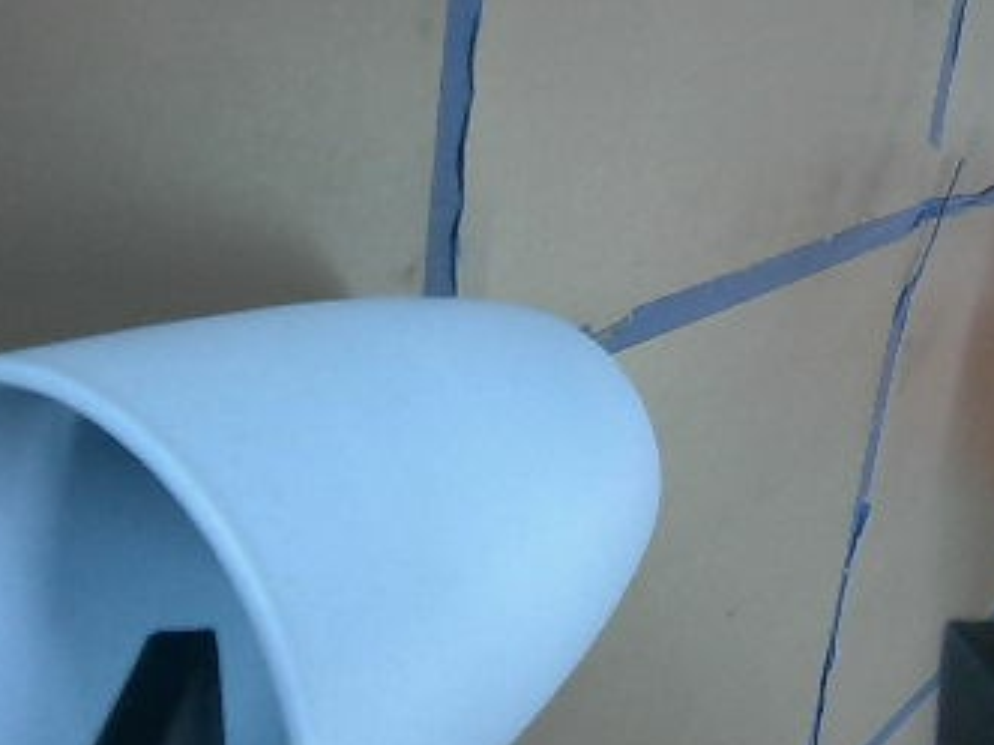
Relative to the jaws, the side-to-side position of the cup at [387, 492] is 22 mm to the left.
